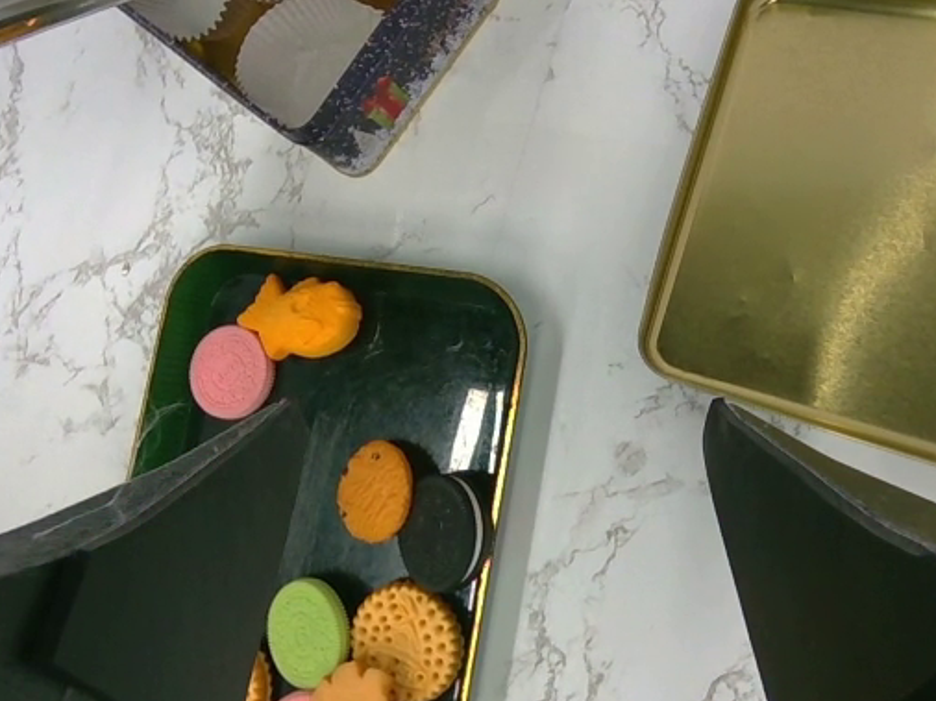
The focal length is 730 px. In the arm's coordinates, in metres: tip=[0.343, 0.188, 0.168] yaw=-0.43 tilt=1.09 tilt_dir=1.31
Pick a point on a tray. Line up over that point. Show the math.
Tray: pixel (879, 267)
Spot straight below the gripper: (617, 444)
Offset right in the image ≈ 0.103 m
Offset up in the image ≈ 0.064 m
Image right, in the arm's axes = (cos(yaw), sin(yaw)) = (cos(-0.43), sin(-0.43)) = (0.909, -0.417)
Image up, in the arm's axes = (-sin(yaw), cos(yaw)) = (0.417, 0.909)
Move = offset right × image right + offset up × image up = 0.103 × (0.909, -0.417) + 0.064 × (0.417, 0.909) = (0.120, 0.015) m
New position = tip + move = (0.343, 0.188) + (0.120, 0.015) = (0.463, 0.203) m
Distance to move = √(0.120² + 0.015²) = 0.121 m
Lined up to begin with (within 0.02 m)? 0.121 ≥ 0.02, so no
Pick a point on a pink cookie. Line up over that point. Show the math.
Pink cookie: pixel (230, 372)
Spot straight below the gripper: (617, 444)
Offset right in the image ≈ -0.180 m
Offset up in the image ≈ 0.036 m
Image right, in the arm's axes = (cos(yaw), sin(yaw)) = (cos(-0.43), sin(-0.43)) = (0.909, -0.417)
Image up, in the arm's axes = (-sin(yaw), cos(yaw)) = (0.417, 0.909)
Move = offset right × image right + offset up × image up = -0.180 × (0.909, -0.417) + 0.036 × (0.417, 0.909) = (-0.149, 0.108) m
New position = tip + move = (0.343, 0.188) + (-0.149, 0.108) = (0.194, 0.296) m
Distance to move = √((-0.149)² + 0.108²) = 0.184 m
Lined up to begin with (within 0.02 m)? 0.184 ≥ 0.02, so no
